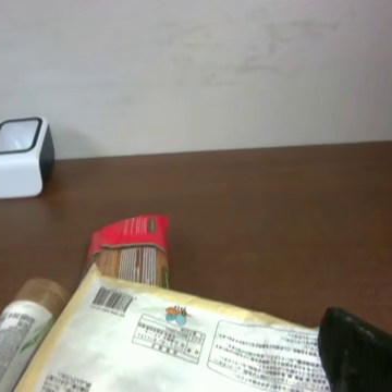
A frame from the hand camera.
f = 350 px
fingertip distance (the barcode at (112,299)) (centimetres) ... 15
